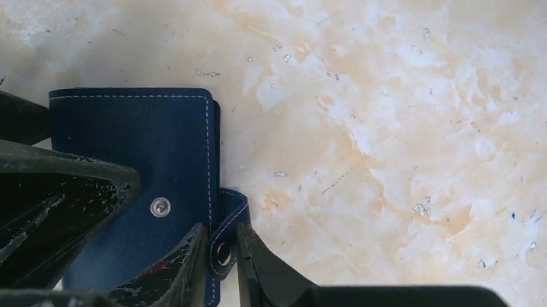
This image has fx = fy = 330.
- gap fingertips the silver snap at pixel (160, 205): 3 centimeters.
